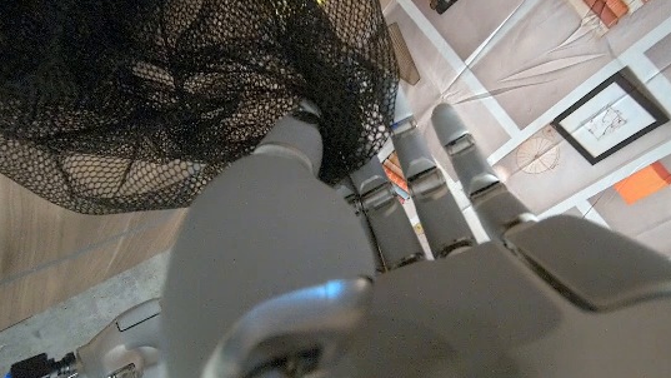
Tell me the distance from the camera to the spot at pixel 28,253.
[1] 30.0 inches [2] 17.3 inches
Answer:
[2]
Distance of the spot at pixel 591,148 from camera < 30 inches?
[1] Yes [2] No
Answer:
[1]
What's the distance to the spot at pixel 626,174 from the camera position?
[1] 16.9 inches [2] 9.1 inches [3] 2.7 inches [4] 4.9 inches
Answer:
[1]
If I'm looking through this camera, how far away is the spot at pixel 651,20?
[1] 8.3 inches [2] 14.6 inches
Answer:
[2]
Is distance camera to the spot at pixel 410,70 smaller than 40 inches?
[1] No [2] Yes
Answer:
[2]
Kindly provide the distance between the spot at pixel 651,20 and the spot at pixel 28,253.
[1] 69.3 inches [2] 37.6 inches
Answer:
[2]
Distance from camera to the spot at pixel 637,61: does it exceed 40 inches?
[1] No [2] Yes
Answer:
[1]
